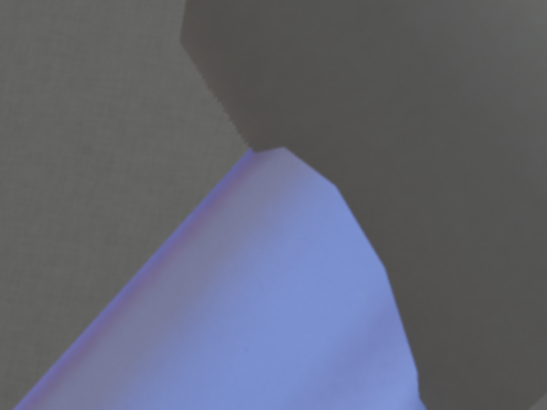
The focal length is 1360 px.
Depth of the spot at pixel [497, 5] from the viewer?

Roughly 21.3 centimeters.

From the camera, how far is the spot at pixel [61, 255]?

Depth: 88.7 centimeters.

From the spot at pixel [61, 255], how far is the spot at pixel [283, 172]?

It's about 66.3 centimeters.

